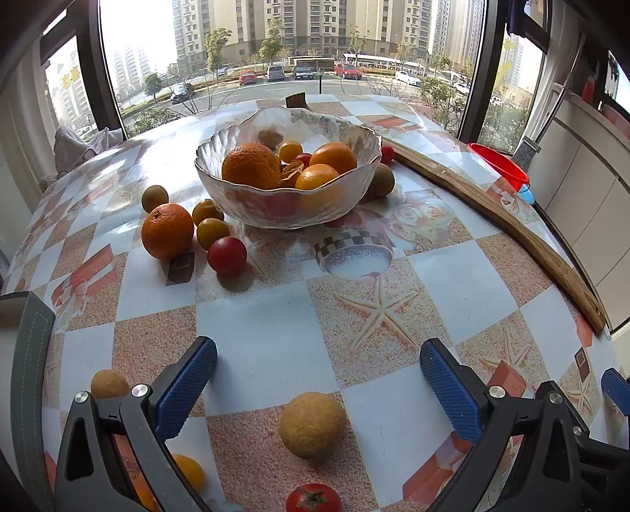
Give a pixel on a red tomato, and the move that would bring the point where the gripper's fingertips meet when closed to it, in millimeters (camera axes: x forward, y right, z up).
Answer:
(228, 255), offset (-3, -49, 43)

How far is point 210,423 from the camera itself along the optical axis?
9.0 centimetres

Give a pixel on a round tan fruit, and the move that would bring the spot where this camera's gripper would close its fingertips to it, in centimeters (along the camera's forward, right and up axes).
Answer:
(312, 425), offset (-5.4, -0.1, -2.3)

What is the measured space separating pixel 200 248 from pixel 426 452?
17.9 cm

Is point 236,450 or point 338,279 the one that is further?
point 338,279

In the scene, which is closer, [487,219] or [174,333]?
[174,333]

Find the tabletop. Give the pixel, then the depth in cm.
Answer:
(275, 342), 11.6 cm

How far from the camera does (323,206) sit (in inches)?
5.06

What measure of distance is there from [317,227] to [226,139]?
0.105 meters

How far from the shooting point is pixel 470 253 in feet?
0.491

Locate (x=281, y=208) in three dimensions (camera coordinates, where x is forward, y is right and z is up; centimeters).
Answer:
(12.3, -1.9, 3.2)

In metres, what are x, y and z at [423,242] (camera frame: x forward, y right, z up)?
(0.155, 0.073, 0.019)

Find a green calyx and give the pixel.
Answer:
(312, 498)

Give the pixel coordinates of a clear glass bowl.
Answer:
(288, 204)

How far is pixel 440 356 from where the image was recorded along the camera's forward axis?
0.293 feet

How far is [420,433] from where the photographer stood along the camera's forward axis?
0.087 m

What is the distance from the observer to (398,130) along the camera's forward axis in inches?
10.62

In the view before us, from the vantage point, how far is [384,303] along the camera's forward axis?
0.128 meters

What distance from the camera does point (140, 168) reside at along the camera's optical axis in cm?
23.6

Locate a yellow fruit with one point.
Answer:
[191, 470]

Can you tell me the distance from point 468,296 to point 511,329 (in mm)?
39

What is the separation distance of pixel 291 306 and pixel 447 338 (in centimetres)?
8.7
